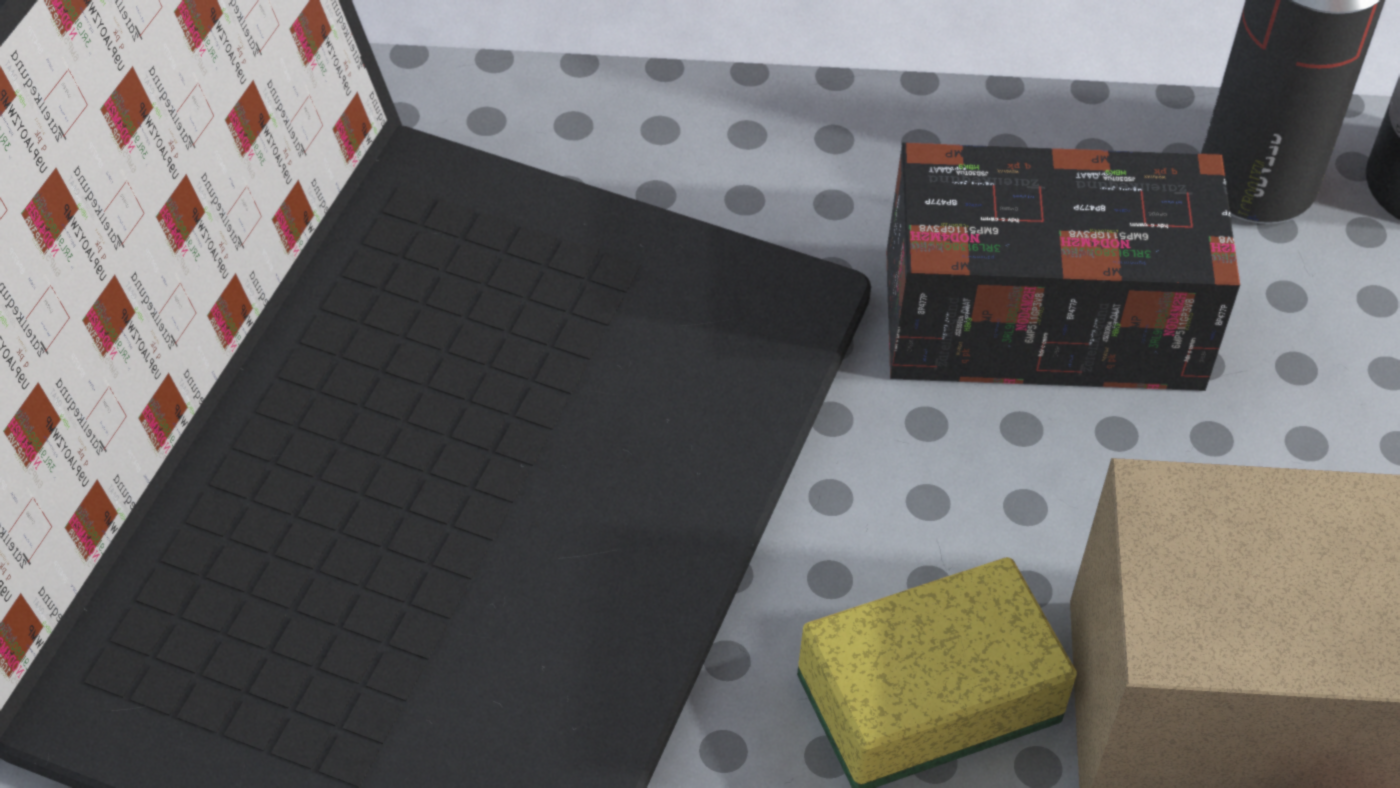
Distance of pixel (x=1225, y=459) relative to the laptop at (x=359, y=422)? 34.7 centimeters.
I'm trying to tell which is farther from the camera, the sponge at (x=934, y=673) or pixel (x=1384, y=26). Pixel (x=1384, y=26).
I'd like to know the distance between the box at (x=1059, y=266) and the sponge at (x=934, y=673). 17.6 centimeters.
